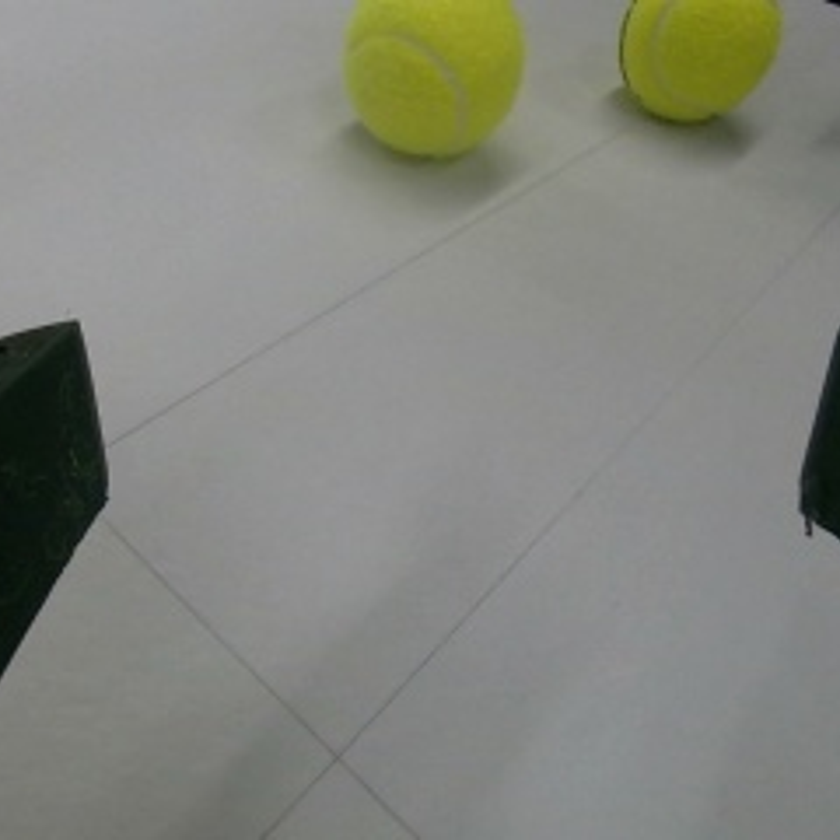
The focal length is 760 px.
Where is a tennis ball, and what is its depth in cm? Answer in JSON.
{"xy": [435, 50], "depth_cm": 24.9}
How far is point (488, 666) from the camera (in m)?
0.161
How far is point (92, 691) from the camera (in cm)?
14.5
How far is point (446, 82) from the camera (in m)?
0.254
